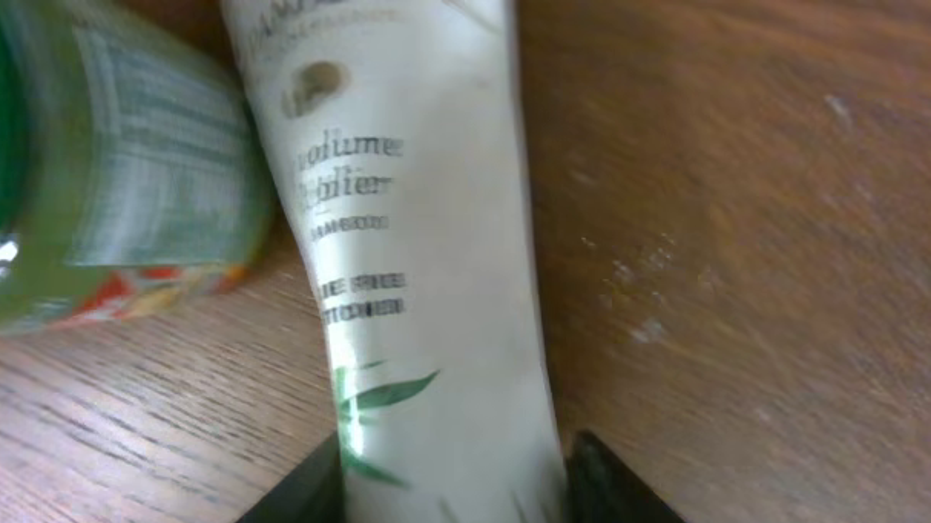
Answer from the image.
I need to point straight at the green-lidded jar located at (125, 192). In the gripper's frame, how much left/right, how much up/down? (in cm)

Left 5.4 cm, up 5.0 cm.

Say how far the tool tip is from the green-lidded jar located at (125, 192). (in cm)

About 7.4 cm.

